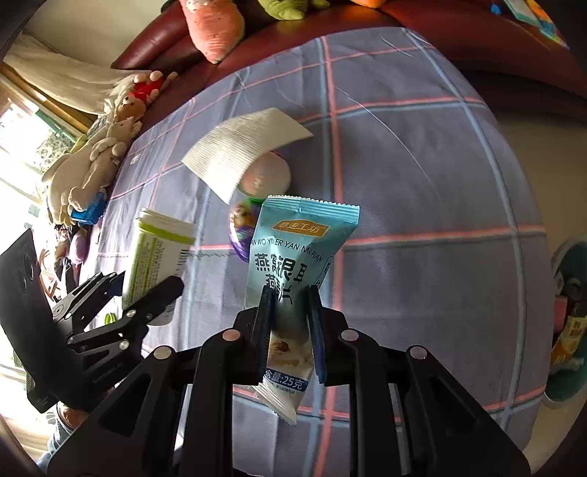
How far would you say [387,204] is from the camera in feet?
0.592

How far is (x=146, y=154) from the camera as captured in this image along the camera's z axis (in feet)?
1.567

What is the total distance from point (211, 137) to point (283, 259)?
238 mm

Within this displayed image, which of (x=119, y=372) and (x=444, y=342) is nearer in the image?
(x=119, y=372)

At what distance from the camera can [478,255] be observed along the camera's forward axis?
0.132 meters

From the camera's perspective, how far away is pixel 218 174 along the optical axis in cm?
22.9

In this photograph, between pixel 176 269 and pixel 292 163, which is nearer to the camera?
pixel 176 269

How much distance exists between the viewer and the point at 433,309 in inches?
5.42

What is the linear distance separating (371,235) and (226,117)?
31.5 centimetres

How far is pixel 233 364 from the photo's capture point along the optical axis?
2.61 inches

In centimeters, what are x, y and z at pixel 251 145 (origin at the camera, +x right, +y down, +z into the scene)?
(-3.9, -9.5, 21.8)

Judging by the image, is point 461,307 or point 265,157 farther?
point 265,157

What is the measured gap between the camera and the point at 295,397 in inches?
3.81

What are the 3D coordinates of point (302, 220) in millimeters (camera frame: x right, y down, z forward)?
(7, -9, 120)

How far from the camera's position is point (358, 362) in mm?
61

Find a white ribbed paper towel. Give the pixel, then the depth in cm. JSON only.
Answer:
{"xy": [241, 154], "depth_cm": 21.6}

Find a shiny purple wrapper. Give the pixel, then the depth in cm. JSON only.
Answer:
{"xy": [241, 224], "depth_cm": 21.4}

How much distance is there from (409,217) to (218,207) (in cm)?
21.5

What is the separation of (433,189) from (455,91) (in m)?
0.156
